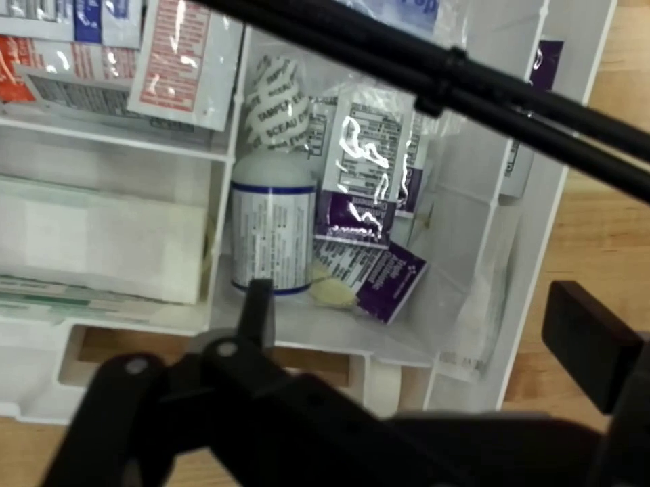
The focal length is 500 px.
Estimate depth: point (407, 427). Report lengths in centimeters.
about 8.7 cm

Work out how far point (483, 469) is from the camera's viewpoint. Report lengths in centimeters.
about 8.1 cm

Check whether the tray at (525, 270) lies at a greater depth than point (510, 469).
yes

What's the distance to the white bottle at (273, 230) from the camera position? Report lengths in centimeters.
about 19.3 cm

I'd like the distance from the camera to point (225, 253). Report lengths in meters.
about 0.211 m

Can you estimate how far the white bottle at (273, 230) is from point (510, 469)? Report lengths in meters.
about 0.129 m

